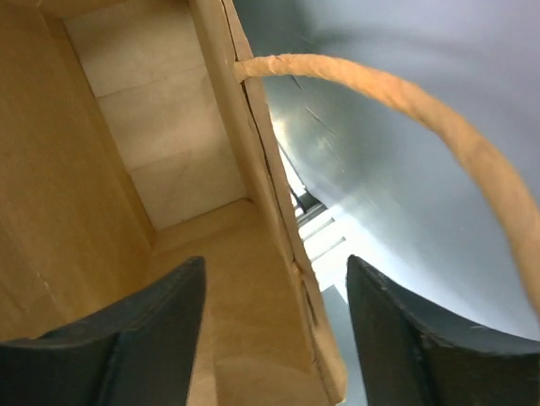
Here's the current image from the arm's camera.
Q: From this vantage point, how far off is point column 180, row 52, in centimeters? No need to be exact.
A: 35 cm
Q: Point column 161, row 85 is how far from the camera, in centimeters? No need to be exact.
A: 35 cm
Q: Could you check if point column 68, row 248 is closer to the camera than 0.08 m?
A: no
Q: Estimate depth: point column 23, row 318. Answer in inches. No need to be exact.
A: 5 in
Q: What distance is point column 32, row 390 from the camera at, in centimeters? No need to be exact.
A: 5 cm
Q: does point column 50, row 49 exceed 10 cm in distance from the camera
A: yes
